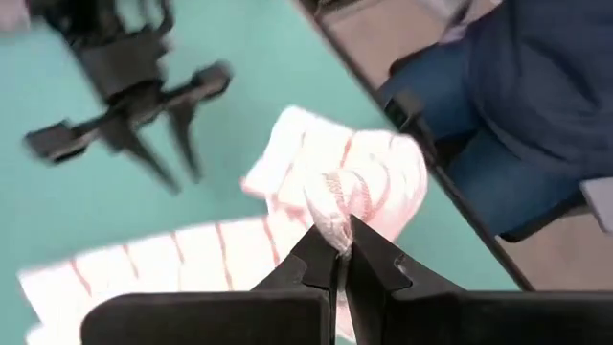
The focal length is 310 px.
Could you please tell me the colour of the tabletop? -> Green, slightly bluish
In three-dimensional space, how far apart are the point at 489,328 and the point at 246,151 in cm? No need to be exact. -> From the point at 489,328 to the point at 246,151 it is 42cm.
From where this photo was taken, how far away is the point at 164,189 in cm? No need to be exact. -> The depth of the point at 164,189 is 41cm.
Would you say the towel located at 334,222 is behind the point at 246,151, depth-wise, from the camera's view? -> no
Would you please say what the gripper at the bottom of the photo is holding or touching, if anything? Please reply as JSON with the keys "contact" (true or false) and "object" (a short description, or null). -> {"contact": true, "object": "white cloth with thin reddish stripes"}
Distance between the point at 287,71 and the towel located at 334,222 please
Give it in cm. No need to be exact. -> The 3D distance between the point at 287,71 and the towel located at 334,222 comes to 45cm.
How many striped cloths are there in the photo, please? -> Just one
